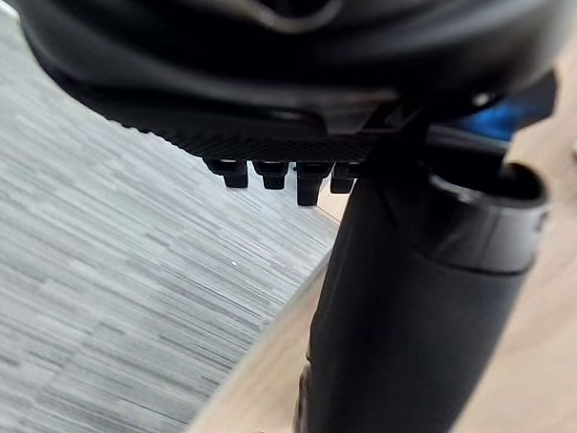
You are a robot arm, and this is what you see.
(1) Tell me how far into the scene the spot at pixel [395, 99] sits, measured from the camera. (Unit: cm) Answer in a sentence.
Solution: Relative to the camera, the spot at pixel [395, 99] sits at a depth of 5.1 cm.
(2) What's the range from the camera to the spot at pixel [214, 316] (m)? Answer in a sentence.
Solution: Along the camera's viewing axis, the spot at pixel [214, 316] is 1.029 m out.
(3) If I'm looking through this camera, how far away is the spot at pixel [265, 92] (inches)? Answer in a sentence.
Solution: The range from the camera to the spot at pixel [265, 92] is 2.0 in.
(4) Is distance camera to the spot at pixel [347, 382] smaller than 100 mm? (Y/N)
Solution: Y.
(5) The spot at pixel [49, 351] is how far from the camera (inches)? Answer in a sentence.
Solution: Measured from the camera, the spot at pixel [49, 351] is 26.0 in away.
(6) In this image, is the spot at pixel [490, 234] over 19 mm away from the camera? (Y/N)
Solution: Y.
